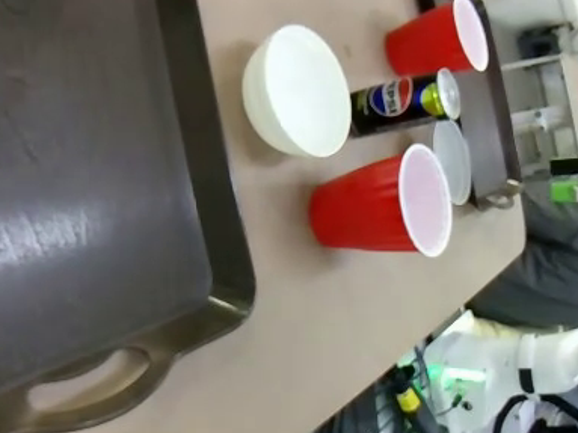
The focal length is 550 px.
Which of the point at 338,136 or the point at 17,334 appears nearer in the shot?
the point at 17,334

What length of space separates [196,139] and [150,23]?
10.0cm

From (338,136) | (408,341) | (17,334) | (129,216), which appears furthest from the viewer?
(408,341)

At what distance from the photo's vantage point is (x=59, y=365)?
313 millimetres

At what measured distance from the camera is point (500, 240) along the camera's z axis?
3.021ft

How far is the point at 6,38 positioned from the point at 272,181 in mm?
257

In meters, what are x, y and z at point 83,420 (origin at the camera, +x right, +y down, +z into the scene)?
(-0.124, 0.119, 0.296)

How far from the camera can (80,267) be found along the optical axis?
33.4cm

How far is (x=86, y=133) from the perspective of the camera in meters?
0.348

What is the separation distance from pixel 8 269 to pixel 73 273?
46mm

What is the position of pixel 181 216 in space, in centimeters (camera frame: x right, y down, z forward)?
(-8.1, -0.1, 40.7)

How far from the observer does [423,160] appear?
48.1 cm

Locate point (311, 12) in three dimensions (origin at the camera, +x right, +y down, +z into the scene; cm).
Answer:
(2.2, -21.6, 55.2)

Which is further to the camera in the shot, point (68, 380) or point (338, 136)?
point (338, 136)

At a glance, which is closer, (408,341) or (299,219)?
(299,219)

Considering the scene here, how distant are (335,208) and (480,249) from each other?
0.452 meters

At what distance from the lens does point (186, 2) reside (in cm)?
39.1

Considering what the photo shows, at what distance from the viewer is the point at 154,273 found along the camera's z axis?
38.3 centimetres

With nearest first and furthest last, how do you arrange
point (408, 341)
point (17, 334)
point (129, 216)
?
point (17, 334) < point (129, 216) < point (408, 341)

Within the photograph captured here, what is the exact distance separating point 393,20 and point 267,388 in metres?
0.488

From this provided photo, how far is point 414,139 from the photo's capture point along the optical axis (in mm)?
688

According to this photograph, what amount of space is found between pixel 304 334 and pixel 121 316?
19.4 cm

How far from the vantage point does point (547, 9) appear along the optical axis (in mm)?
3680
